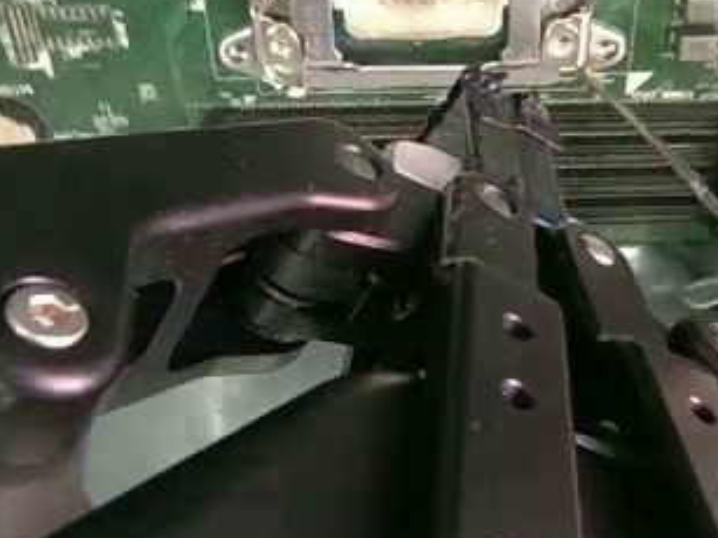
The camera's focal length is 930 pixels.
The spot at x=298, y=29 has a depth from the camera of 223mm.
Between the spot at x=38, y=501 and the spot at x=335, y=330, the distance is 48mm.
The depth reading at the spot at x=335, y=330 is 113mm.
